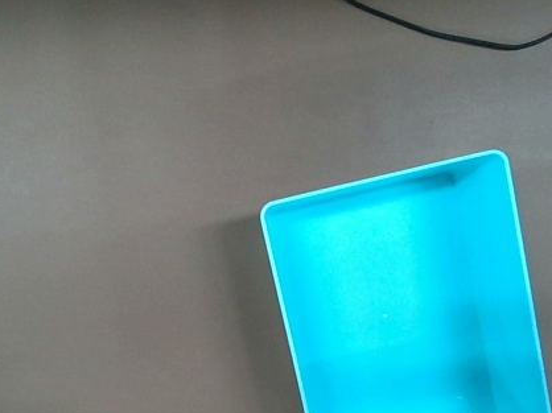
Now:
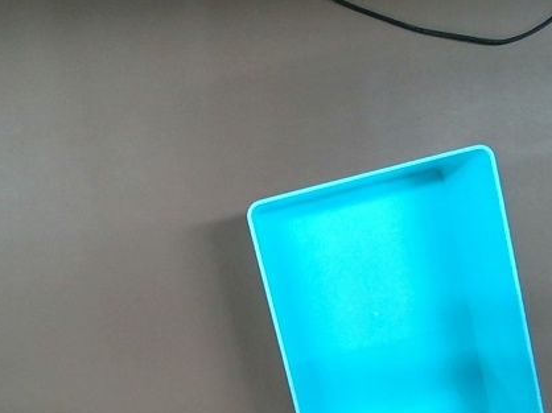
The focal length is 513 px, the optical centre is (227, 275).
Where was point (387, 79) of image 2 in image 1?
[401, 82]
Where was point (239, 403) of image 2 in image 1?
[247, 403]
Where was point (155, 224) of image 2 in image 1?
[166, 223]
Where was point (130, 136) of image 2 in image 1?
[143, 134]
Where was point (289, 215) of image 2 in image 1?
[301, 216]
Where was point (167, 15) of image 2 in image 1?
[182, 14]
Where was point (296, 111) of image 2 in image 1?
[309, 112]
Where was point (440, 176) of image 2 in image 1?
[452, 180]
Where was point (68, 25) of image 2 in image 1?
[83, 23]
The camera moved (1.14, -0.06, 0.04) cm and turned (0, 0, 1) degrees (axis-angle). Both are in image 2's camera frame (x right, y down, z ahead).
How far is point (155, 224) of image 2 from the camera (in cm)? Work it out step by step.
Match in image 1: (166, 223)
Lens distortion: small
With the camera's turn undone = (166, 223) rotated by (0, 0, -1) degrees = (165, 224)
Shift in x = 165 - 155 = 10 px
Pixels from centre = 165 - 227 = -62 px
Depth = (focal length * move right - pixels from centre * move ahead) / shift = (513 * 1.14 - (-62) * 0.04) / 10 = (584.82 - (-2.48)) / 10 = 587.3 / 10 = 58.7 cm
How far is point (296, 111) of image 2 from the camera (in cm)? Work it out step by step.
Match in image 1: (309, 112)
Lens distortion: small
With the camera's turn undone = (309, 112) rotated by (0, 0, -1) degrees = (306, 111)
Shift in x = 306 - 296 = 10 px
Pixels from centre = 306 - 227 = 79 px
Depth = (focal length * move right - pixels from centre * move ahead) / shift = (513 * 1.14 - 79 * 0.04) / 10 = (584.82 - 3.16) / 10 = 581.66 / 10 = 58.2 cm
